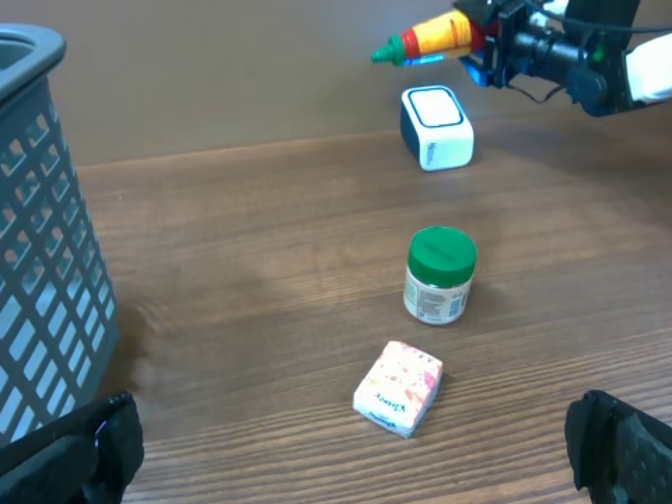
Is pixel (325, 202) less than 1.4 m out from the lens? yes
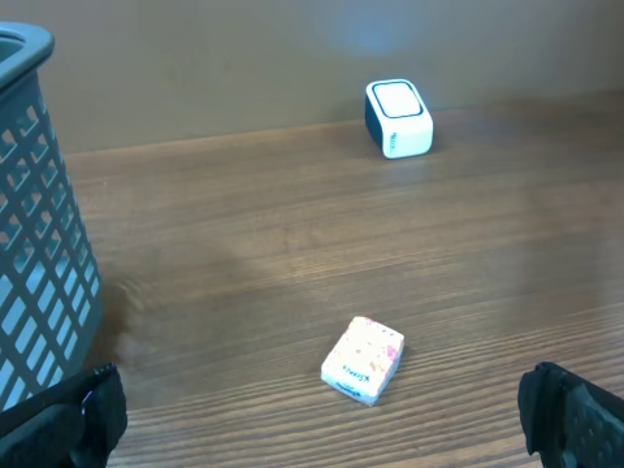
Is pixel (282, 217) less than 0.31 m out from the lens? no
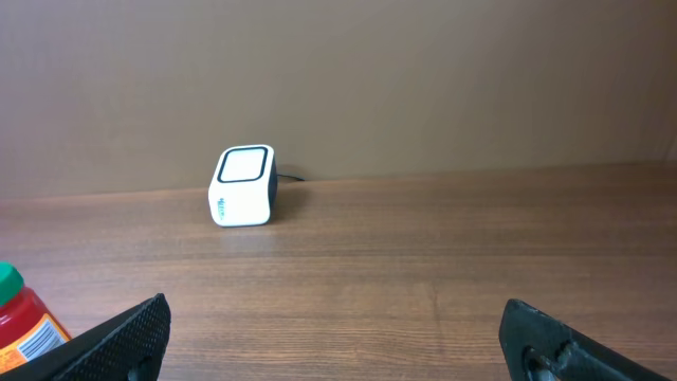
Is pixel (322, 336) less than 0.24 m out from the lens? no
